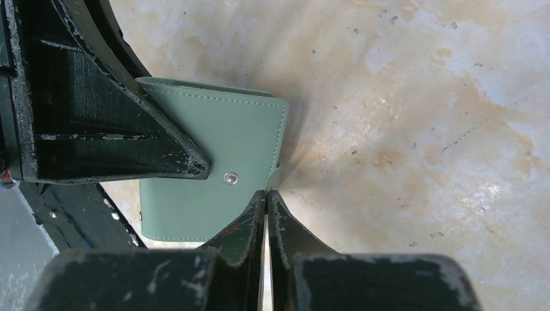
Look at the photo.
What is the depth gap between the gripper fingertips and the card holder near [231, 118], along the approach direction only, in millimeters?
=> 33 millimeters along the approach axis.
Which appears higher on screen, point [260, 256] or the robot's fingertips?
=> In the frame, the robot's fingertips appear higher than point [260, 256].
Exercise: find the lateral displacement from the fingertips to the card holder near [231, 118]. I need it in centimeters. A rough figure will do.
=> Around 2 centimeters left.
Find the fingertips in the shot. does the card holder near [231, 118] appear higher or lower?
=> The card holder near [231, 118] is higher in the shot.
